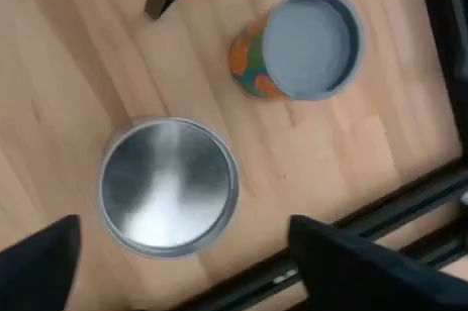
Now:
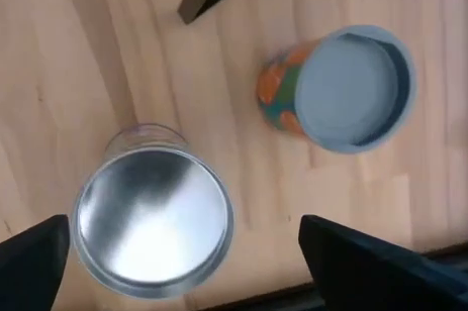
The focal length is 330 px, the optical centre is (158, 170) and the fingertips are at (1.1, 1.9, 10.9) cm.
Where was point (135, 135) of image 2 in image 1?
[130, 125]
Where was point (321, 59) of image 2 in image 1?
[279, 23]
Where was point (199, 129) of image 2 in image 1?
[187, 112]
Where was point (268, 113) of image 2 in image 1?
[244, 84]
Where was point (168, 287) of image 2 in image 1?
[191, 246]
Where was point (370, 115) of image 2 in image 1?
[332, 63]
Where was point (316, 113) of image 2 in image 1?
[287, 72]
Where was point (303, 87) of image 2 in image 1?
[269, 50]
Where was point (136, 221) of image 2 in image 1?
[153, 191]
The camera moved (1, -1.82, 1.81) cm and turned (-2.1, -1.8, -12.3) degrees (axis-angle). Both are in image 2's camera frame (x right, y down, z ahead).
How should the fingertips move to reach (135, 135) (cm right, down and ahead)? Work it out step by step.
Match in image 1: (130, 125)
Lens distortion: small
With the camera's turn undone = (130, 125) rotated by (2.1, 1.8, 12.3) degrees = (152, 109)
Disparity in y = 109 - 135 = -26 px
Pixels from centre = 109 - 170 = -61 px
Depth = (focal length * move down - pixels from centre * move ahead) / disparity = (330 * (-1.82) - (-61) * 1.81) / (-26) = (-600.6 - (-110.41)) / (-26) = -490.19 / (-26) = 18.9 cm
Right of the camera = (x - centre x) * depth / focal length = (135 - 158) * 18.9 / 330 = -1.3 cm
Down from the camera = (y - centre y) * depth / focal length = (135 - 170) * 18.9 / 330 = -2.0 cm
Offset = (right, down, depth) - fingertips = (-1.3, -2.0, 18.9) - (1.1, 1.9, 10.9) = (-2.4, -3.9, 8.0) cm
Would the fingertips close on that exact spot? no
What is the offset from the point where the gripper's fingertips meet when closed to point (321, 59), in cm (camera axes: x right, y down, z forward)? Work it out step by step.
Match in image 1: (279, 23)
Lens distortion: small
With the camera's turn undone = (279, 23) rotated by (2.1, 1.8, 12.3) degrees = (324, 38)
Disparity in y = 38 - 59 = -21 px
Pixels from centre = 38 - 170 = -132 px
Depth = (focal length * move down - pixels from centre * move ahead) / disparity = (330 * (-1.82) - (-132) * 1.81) / (-21) = (-600.6 - (-238.92)) / (-21) = -361.68 / (-21) = 17.2 cm
Right of the camera ≈ 8.6 cm
Down from the camera ≈ -5.9 cm
Offset = (right, down, depth) - fingertips = (8.6, -5.9, 17.2) - (1.1, 1.9, 10.9) = (7.5, -7.8, 6.3) cm
Would the fingertips close on that exact spot? no
